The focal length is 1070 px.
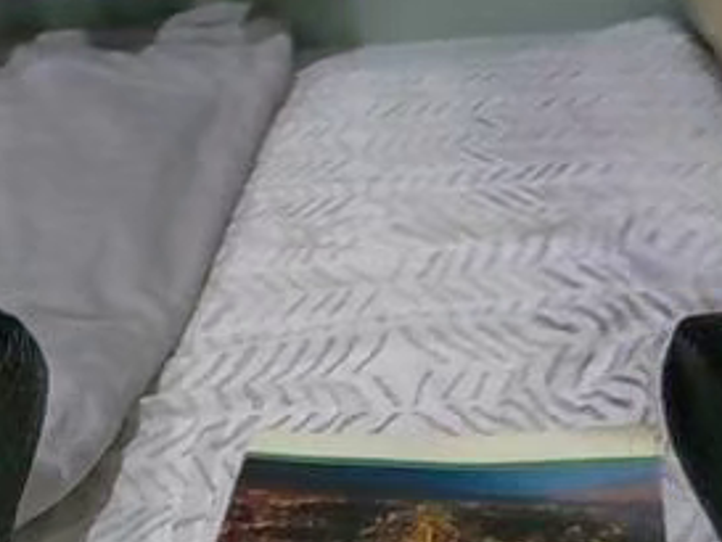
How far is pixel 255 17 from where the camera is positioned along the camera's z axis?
108.2 cm

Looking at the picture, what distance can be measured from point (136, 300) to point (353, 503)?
0.749 feet

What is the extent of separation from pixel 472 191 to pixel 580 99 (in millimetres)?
190

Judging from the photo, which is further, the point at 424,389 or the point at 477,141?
the point at 477,141

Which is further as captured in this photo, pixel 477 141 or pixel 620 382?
pixel 477 141

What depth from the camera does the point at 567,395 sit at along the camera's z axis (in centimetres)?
57.4

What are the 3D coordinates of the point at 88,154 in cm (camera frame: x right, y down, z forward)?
(-22.1, -9.4, 86.1)

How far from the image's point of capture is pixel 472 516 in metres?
0.500

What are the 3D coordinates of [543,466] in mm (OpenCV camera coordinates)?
(88, 95, 526)

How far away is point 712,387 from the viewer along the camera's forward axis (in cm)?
9.6

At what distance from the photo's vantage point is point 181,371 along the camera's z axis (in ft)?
2.058

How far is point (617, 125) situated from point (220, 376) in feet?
1.394

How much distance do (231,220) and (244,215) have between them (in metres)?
0.011

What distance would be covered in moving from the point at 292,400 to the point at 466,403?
3.76 inches

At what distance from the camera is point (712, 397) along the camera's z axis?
0.315 ft

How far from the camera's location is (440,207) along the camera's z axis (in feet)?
2.568

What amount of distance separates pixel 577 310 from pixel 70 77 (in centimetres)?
58.1

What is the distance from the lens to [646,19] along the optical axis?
107.9 centimetres

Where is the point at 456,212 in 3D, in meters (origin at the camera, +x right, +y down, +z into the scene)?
(0.067, -0.041, 0.772)

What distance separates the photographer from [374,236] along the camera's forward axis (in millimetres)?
753
